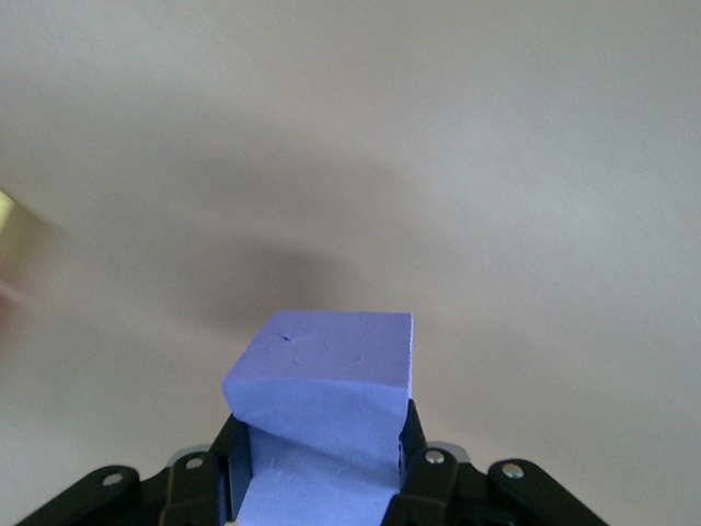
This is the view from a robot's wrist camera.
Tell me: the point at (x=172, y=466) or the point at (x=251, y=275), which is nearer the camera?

The point at (x=172, y=466)

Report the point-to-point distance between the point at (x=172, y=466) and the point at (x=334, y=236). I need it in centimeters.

20 centimetres

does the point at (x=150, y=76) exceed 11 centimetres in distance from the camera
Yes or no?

Yes

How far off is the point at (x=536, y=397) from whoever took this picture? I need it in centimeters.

30 centimetres

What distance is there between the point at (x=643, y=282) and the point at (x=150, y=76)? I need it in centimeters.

35 centimetres

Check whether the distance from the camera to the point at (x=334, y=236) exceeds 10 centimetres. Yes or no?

Yes

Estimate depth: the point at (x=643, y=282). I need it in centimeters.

28 centimetres

